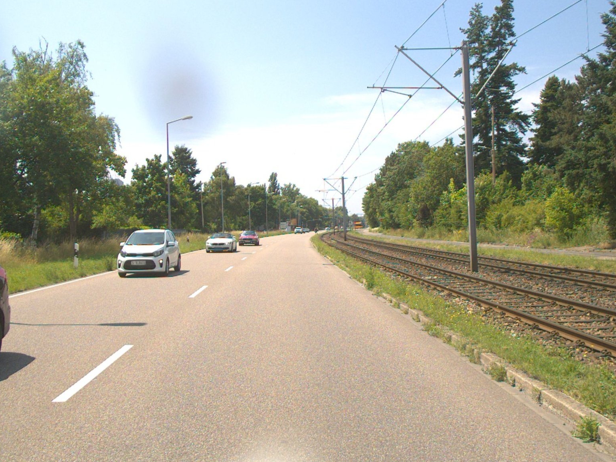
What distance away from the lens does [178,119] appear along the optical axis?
42.5 m

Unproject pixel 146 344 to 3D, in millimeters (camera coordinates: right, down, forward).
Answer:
(-2108, 1404, 8381)

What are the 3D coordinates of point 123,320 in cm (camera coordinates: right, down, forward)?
(-300, 139, 1046)

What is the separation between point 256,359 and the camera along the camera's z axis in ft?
24.8

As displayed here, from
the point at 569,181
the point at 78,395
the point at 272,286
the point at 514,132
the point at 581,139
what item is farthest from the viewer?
the point at 514,132

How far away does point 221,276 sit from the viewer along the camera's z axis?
1975 centimetres

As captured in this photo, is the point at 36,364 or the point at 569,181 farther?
the point at 569,181

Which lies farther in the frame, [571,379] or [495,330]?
[495,330]

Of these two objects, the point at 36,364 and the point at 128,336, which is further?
the point at 128,336

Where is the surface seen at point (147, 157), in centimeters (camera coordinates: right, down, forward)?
(-1889, -822, 7581)

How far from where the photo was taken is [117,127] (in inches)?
1604

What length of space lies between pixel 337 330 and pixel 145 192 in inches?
2642

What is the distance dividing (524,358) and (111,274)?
17.3m

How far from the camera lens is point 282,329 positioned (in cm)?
956

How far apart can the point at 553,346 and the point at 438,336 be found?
1744 mm

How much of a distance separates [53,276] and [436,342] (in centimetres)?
1376

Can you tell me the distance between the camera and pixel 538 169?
229ft

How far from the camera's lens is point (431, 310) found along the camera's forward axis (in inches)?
424

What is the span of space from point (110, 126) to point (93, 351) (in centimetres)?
3511

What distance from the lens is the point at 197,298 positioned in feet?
45.2

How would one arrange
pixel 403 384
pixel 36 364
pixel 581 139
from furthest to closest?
pixel 581 139 > pixel 36 364 > pixel 403 384

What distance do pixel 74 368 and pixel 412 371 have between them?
3.63 m

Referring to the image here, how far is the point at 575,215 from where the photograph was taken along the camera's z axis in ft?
134
